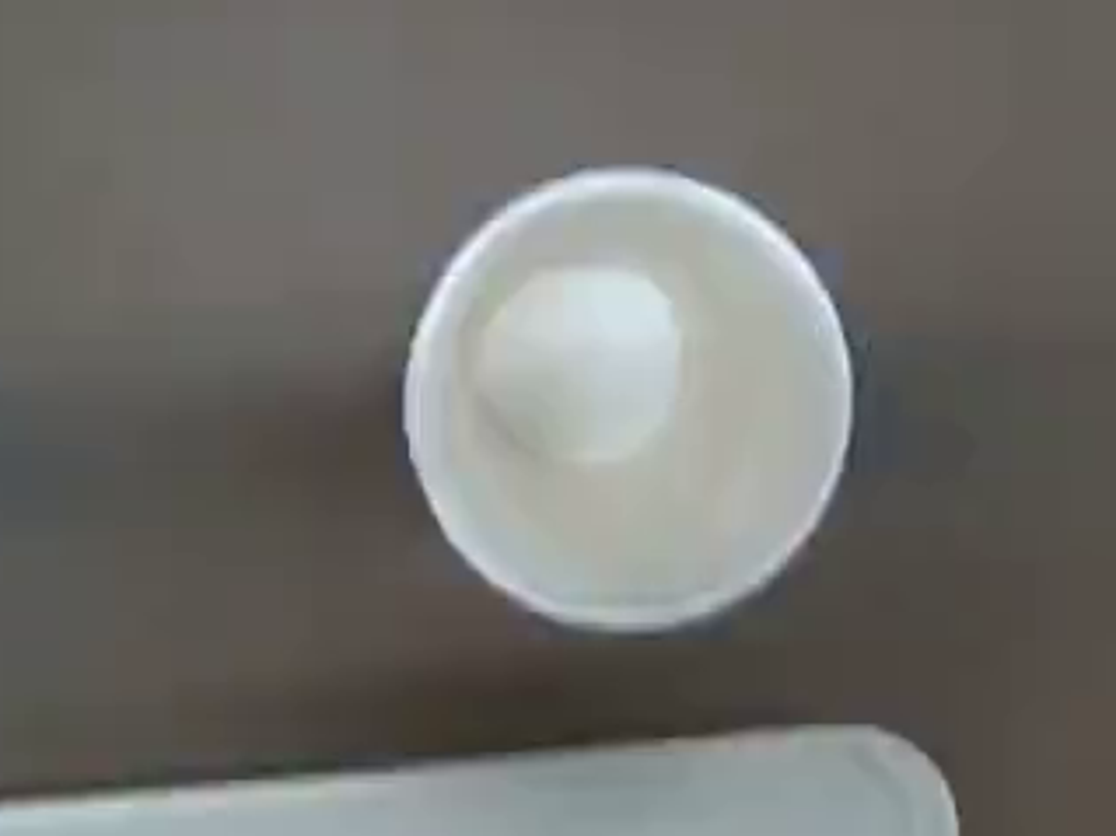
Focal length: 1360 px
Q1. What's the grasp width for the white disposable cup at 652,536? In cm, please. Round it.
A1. I'd estimate 8 centimeters.

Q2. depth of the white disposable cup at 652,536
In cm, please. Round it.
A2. Depth: 28 centimeters.

